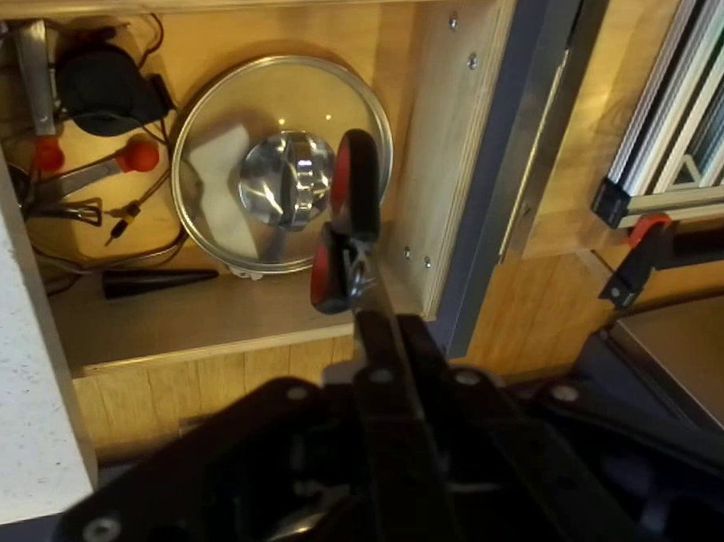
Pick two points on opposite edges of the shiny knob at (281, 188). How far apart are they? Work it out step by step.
Physical span ≈ 7.6 cm
Edges: (273, 227), (294, 131)
Apparent span = √((294 - 273)² + (227 - 131)²) = 98 px
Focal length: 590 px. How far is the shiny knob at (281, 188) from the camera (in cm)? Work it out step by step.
Depth = focal length × physical span / apparent span = 590 × 7.6 / 98 = 45.8 cm
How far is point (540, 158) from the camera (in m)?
0.552
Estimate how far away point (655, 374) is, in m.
1.763
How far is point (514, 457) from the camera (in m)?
0.094
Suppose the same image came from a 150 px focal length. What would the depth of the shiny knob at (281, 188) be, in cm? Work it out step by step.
Depth = focal length × physical span / apparent span = 150 × 7.6 / 98 = 11.6 cm
